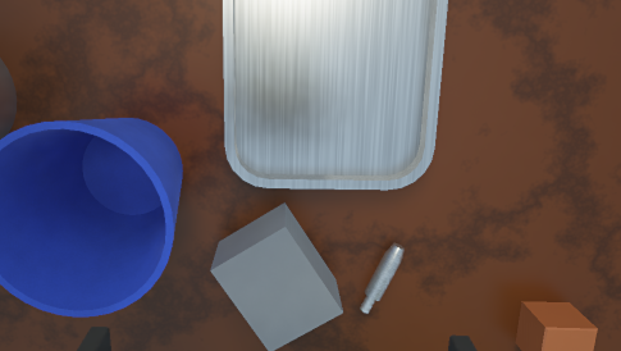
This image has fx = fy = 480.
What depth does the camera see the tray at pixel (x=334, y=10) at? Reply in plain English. Roughly 239 mm from the viewpoint.
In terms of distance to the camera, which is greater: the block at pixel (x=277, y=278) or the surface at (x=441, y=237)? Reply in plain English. The surface at (x=441, y=237) sits farther back.
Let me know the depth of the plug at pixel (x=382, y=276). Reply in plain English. 275 mm.
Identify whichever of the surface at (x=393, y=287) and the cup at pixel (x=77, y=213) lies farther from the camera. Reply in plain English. The farther one is the surface at (x=393, y=287).
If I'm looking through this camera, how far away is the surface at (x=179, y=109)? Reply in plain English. About 251 mm from the camera.
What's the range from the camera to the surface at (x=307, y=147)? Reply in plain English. The depth is 258 mm.
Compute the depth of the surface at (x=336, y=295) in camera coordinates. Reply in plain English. That's 259 mm.
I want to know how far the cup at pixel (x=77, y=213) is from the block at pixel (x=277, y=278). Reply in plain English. It's about 108 mm.
